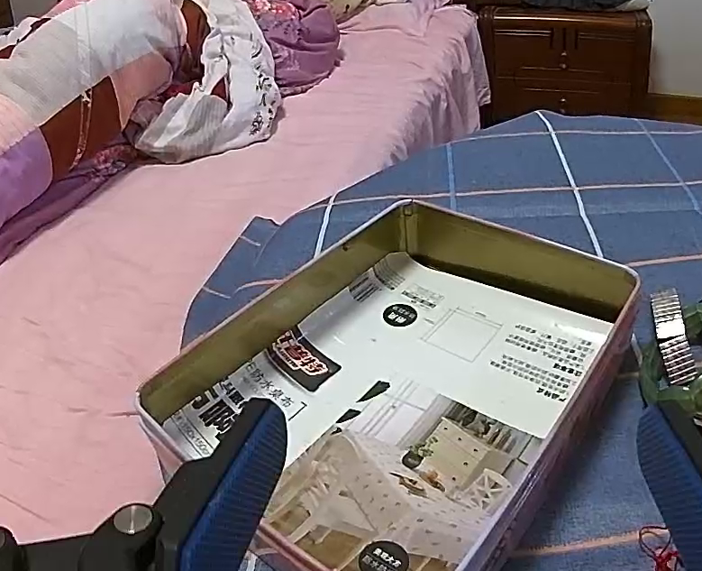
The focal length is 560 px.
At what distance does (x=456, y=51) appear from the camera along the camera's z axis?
4.353 feet

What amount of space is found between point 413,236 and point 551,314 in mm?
100

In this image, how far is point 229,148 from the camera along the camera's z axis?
92.8 cm

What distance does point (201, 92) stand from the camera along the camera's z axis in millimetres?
935

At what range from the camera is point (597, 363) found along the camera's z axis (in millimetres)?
200

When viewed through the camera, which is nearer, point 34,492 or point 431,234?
point 431,234

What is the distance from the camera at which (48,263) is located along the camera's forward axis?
72.0cm

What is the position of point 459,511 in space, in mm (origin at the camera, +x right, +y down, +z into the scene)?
(41, 92, 208)

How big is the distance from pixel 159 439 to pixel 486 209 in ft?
0.891

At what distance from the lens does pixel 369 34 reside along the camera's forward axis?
1438mm

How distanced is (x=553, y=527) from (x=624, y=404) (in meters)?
0.077

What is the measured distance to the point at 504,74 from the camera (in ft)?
5.214

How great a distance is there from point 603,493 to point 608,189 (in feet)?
0.830

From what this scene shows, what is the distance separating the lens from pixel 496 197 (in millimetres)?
391

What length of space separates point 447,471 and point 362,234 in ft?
0.453

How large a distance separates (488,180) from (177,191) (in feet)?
1.863

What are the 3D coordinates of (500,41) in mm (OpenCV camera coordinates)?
(435, -745, 1535)

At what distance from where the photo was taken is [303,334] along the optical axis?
0.967 feet

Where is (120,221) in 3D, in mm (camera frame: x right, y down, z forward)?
(-350, -90, 781)

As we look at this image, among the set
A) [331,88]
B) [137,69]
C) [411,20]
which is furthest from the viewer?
[411,20]

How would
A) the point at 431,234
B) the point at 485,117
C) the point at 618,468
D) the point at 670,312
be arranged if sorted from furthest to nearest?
the point at 485,117 → the point at 431,234 → the point at 670,312 → the point at 618,468

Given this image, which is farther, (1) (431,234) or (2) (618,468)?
(1) (431,234)

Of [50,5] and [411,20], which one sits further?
[50,5]
